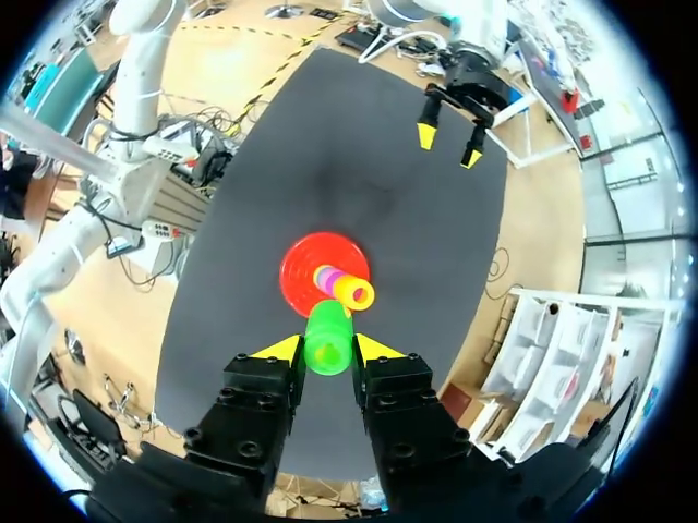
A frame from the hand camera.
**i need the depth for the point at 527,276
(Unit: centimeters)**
About 140.7 centimeters

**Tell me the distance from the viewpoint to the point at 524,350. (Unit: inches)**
About 46.4 inches

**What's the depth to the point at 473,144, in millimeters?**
About 296 millimeters

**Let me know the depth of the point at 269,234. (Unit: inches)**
About 17.2 inches

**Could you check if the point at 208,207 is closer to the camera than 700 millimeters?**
Yep

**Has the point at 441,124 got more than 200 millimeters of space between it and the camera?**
Yep

